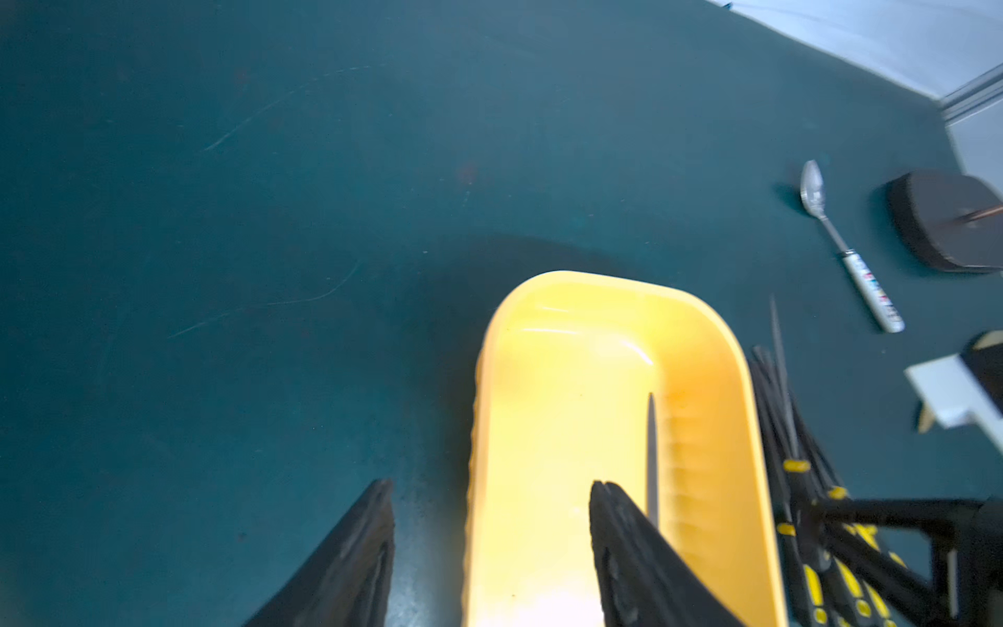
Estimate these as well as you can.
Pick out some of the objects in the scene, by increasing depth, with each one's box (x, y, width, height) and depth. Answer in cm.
- yellow plastic tray: [463, 271, 324, 356]; 24.3 cm
- metal spoon: [800, 160, 105, 173]; 36.5 cm

